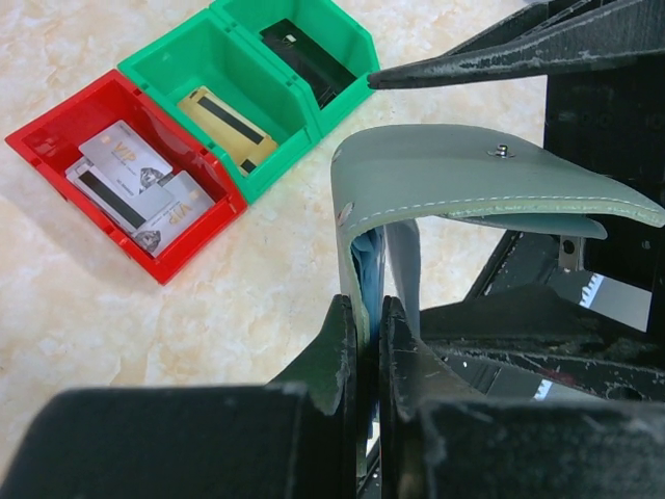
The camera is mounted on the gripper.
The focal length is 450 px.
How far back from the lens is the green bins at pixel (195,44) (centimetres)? About 50.9cm from the camera.
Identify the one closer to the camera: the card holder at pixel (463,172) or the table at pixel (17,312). The card holder is closer to the camera.
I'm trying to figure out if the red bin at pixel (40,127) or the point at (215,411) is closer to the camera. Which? The point at (215,411), I think.
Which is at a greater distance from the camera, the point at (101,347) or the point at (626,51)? The point at (101,347), I'd say.
